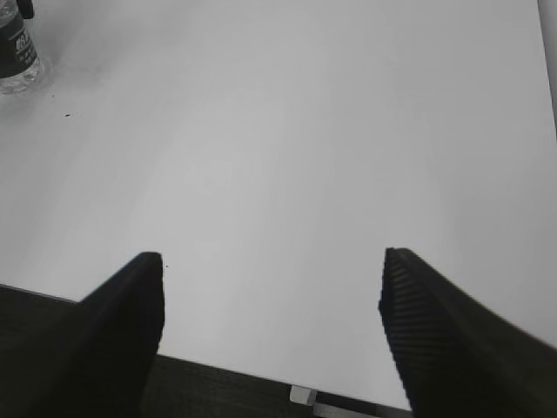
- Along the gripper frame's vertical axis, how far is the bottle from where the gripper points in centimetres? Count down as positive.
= -2.0
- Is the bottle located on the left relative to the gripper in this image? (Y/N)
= Y
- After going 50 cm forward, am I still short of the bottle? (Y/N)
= N
